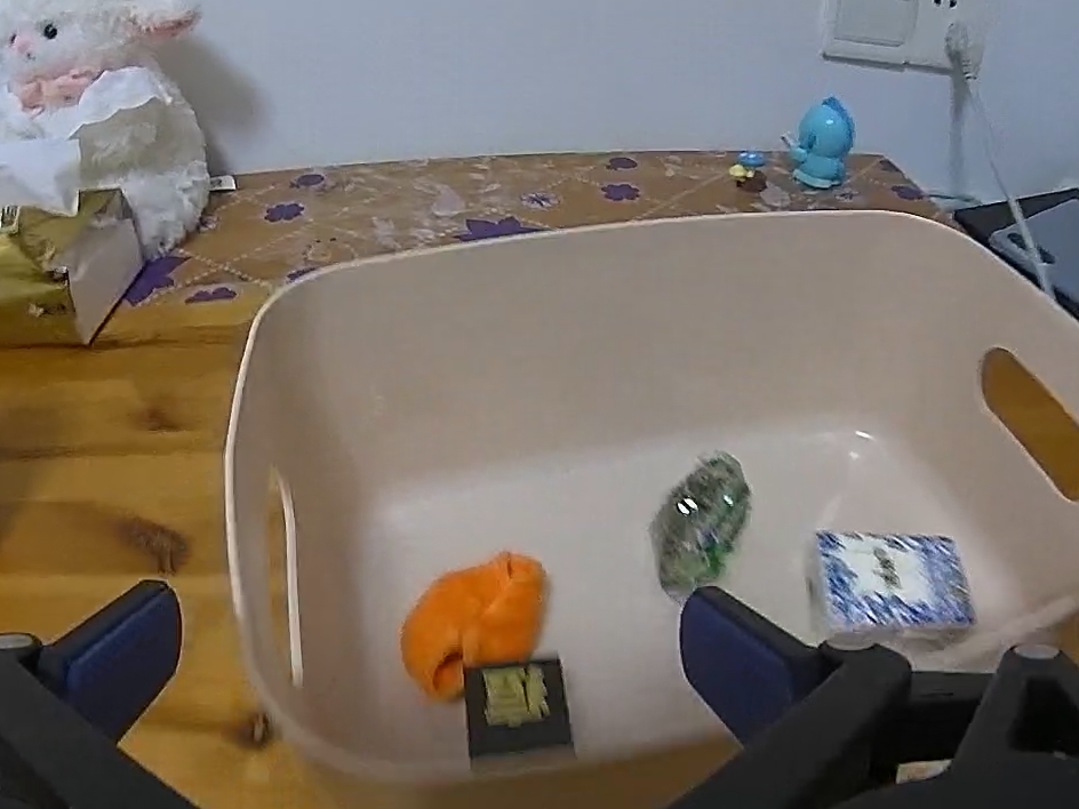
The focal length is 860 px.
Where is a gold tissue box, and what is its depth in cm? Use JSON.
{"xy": [10, 269], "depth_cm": 47.2}
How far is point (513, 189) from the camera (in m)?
0.622
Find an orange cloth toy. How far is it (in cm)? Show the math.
Pixel: (479, 634)
Edges: (403, 663), (546, 580)
Size in the image = √((546 − 403)² + (663 − 580)²) = 165 px
Physical size ≈ 5.9 cm
Distance = focal length × physical size / size in the image = 860 × 5.9 / 165 = 30.8 cm
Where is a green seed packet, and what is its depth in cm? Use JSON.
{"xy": [702, 520], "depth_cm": 30.8}
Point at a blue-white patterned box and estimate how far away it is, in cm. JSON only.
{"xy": [890, 594], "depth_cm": 28.3}
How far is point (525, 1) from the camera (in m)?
0.601
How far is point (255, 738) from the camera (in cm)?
28.3
